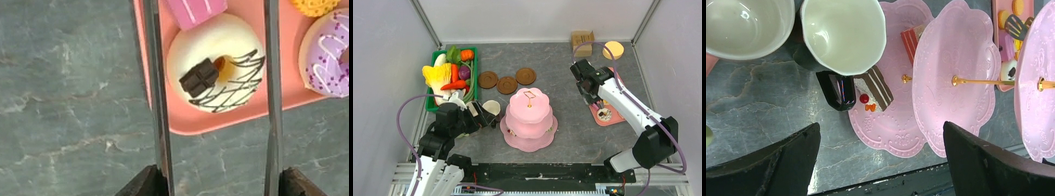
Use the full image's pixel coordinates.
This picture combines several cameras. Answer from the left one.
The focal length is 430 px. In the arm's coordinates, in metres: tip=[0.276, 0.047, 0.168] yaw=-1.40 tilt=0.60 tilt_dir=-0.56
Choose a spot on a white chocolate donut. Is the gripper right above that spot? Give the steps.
White chocolate donut: at (218, 75)
Spot straight below the gripper: (120, 58)
Error right in the picture ≈ 0.053 m
Error up in the picture ≈ -0.008 m
Picture right, in the arm's axes = (cos(yaw), sin(yaw)) = (cos(-1.40), sin(-1.40)) = (0.170, -0.985)
Picture up, in the arm's axes = (-sin(yaw), cos(yaw)) = (0.985, 0.170)
Move = error right * picture right + error up * picture up = 0.053 * (0.170, -0.985) + (-0.008) * (0.985, 0.170) = (0.001, -0.054) m
Goal = tip + move = (0.276, 0.047) + (0.001, -0.054) = (0.277, -0.007) m
Distance to move = sqrt(0.001^2 + (-0.054)^2) = 0.054 m
Lined up (within 0.02 m)? 0.054 >= 0.02, so no
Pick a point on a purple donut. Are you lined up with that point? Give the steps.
Purple donut: at (344, 53)
Spot straight below the gripper: (120, 58)
Error right in the picture ≈ 0.171 m
Error up in the picture ≈ -0.015 m
Picture right, in the arm's axes = (cos(yaw), sin(yaw)) = (cos(-1.40), sin(-1.40)) = (0.170, -0.985)
Picture up, in the arm's axes = (-sin(yaw), cos(yaw)) = (0.985, 0.170)
Move = error right * picture right + error up * picture up = 0.171 * (0.170, -0.985) + (-0.015) * (0.985, 0.170) = (0.014, -0.171) m
Goal = tip + move = (0.276, 0.047) + (0.014, -0.171) = (0.290, -0.124) m
Distance to move = sqrt(0.014^2 + (-0.171)^2) = 0.172 m
Lined up (within 0.02 m)? 0.172 >= 0.02, so no
